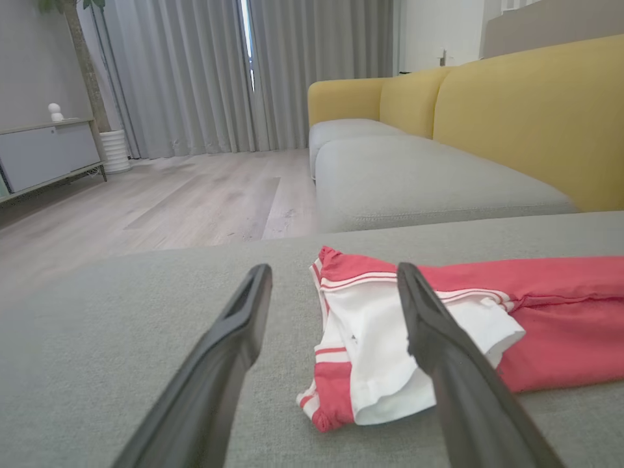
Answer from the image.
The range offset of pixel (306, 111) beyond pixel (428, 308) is 3.4 m.
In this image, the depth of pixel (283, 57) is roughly 3.3 m.
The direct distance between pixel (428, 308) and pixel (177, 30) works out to 4.0 m.
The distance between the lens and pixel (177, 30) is 3.2 m.
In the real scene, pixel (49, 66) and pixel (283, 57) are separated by 2.0 m, point to point.
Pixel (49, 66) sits 2.6 m from the camera.
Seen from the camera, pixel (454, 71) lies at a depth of 1.4 m.
